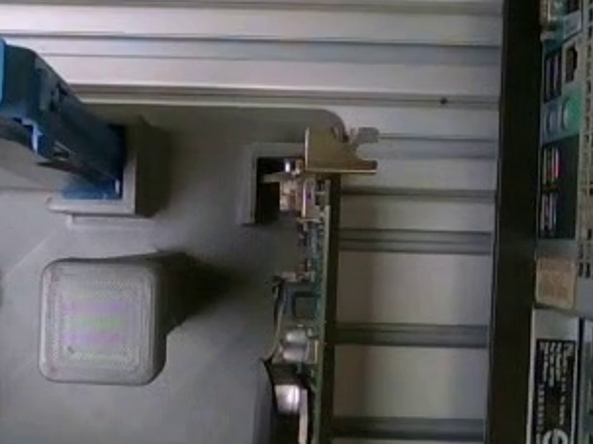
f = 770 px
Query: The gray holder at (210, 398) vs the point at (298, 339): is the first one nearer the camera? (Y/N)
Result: N
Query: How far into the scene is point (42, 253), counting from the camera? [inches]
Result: From the lens, point (42, 253) is about 12.4 inches away.
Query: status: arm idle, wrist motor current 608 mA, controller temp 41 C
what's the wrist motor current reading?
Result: The wrist motor current is 608 mA.
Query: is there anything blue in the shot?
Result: Yes, there's a blue part at the upper left.
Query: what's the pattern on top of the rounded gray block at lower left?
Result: It has a fine mesh-like texture with faint pink and green tints.
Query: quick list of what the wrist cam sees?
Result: circuit board with metal bracket, gray holders, blue part, rounded gray block, ribbed metallic surface, panel with ports
